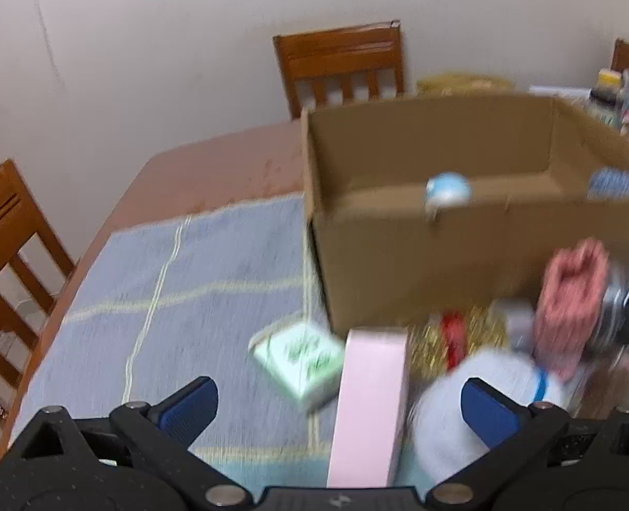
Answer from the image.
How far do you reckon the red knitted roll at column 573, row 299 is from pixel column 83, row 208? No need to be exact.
About 1597 mm
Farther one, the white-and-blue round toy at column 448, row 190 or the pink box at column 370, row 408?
The white-and-blue round toy
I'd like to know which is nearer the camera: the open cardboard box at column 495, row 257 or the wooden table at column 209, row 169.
The open cardboard box
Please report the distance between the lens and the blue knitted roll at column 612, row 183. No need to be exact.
About 246 mm
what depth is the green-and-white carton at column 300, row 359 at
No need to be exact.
About 234 mm
